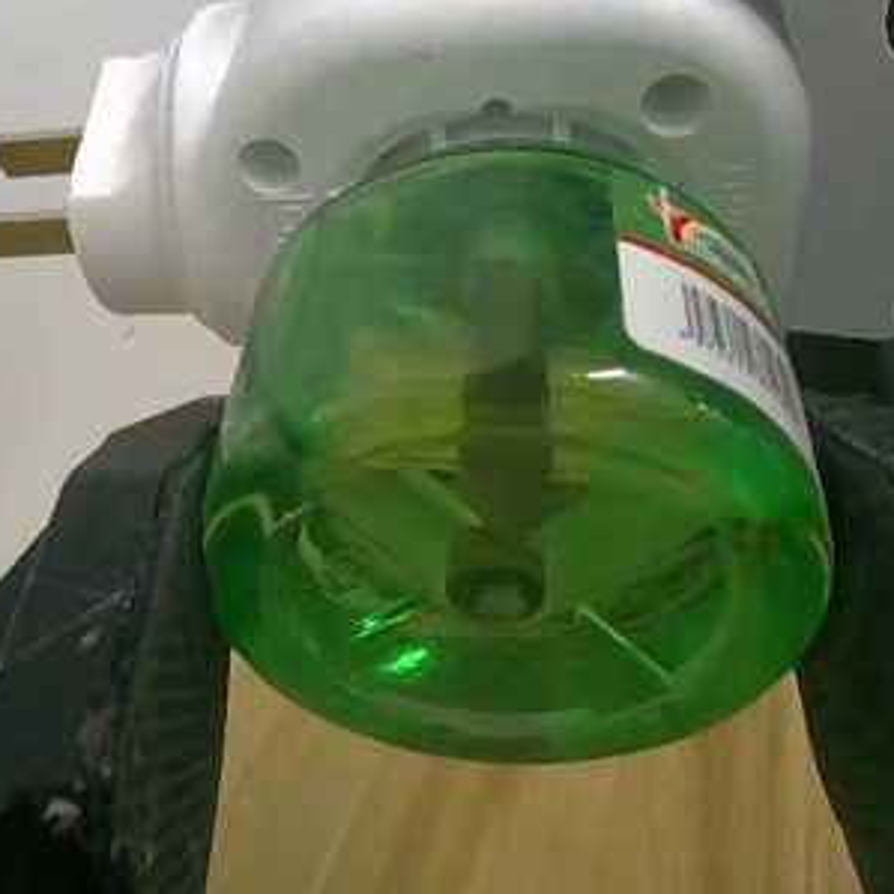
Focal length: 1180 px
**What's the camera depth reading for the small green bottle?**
2.9 inches.

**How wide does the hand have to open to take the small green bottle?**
1.5 inches.

